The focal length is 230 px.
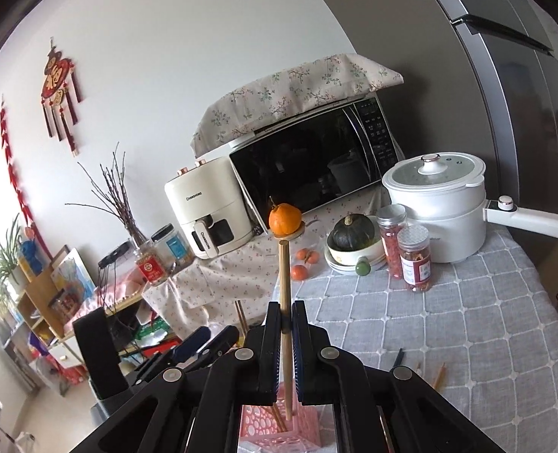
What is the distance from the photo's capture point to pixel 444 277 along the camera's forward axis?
0.360 metres

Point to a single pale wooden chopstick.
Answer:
(285, 285)

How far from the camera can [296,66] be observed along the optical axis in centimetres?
50.5

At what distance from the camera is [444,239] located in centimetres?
35.6

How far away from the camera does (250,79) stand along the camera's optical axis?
790 millimetres

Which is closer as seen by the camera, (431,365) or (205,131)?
(431,365)

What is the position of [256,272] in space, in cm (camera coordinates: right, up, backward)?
(-7.2, -14.6, -73.8)

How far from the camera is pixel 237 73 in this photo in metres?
0.780

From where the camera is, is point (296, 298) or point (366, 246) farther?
point (296, 298)

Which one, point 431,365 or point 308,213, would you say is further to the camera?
point 308,213

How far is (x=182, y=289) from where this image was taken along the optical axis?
72.2 centimetres

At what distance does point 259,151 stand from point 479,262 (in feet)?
1.883

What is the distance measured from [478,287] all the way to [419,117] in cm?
58.8

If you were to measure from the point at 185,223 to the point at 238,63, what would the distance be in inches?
26.05

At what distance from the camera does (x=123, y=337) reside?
2.654ft

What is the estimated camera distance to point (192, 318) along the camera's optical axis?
2.506ft

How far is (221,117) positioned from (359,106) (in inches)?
14.27

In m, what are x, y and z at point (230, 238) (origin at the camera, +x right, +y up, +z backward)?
(-0.149, -0.036, -0.717)
